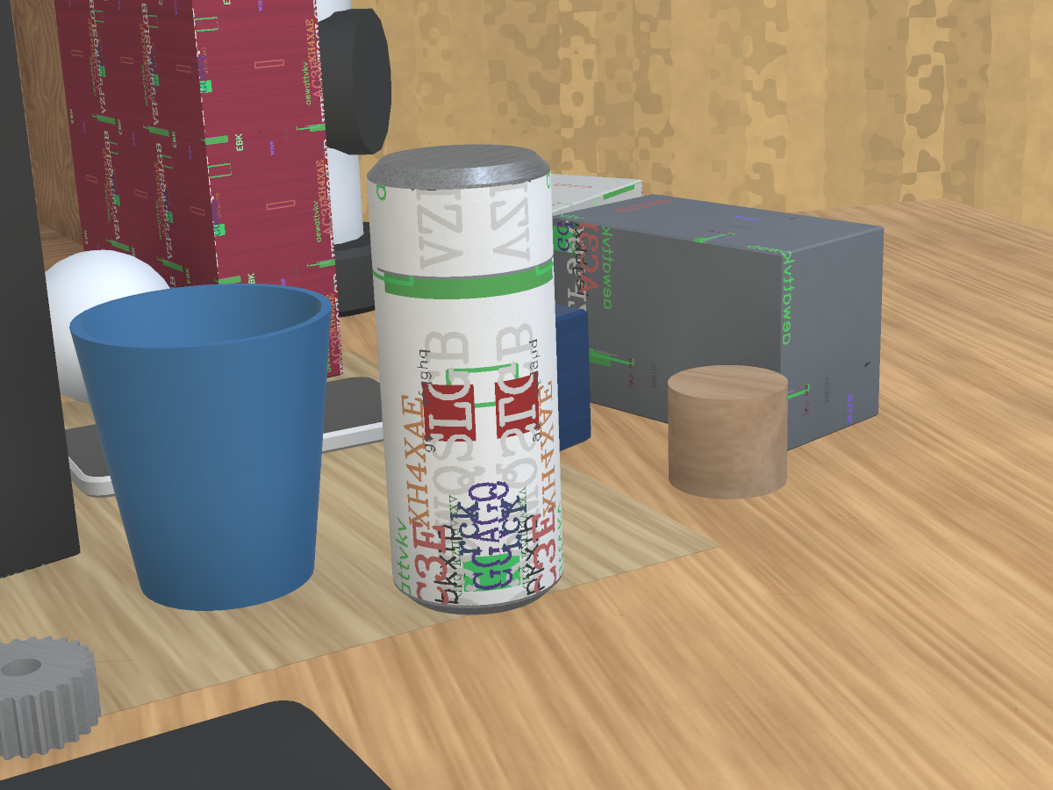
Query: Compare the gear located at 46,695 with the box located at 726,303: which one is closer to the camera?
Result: The gear
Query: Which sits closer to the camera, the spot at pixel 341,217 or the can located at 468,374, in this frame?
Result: The can located at 468,374
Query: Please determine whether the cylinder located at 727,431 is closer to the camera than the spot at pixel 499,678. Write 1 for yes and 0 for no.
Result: 0
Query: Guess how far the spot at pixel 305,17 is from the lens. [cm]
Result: 68.1 centimetres
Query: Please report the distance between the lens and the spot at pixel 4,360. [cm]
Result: 50.6 centimetres
